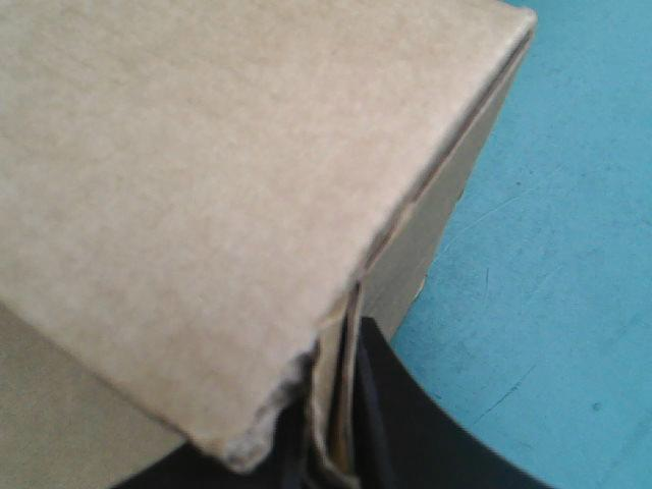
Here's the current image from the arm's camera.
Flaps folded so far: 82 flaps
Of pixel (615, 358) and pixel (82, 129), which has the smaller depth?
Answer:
pixel (82, 129)
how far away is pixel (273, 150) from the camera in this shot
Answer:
9.0 cm
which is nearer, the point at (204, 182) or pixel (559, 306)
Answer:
the point at (204, 182)
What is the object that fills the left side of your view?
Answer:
a cardboard box
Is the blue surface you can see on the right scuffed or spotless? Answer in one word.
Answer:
Scuffed
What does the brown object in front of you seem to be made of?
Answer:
It seems to be made of cardboard.
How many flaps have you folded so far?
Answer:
You have folded 82 flaps so far.
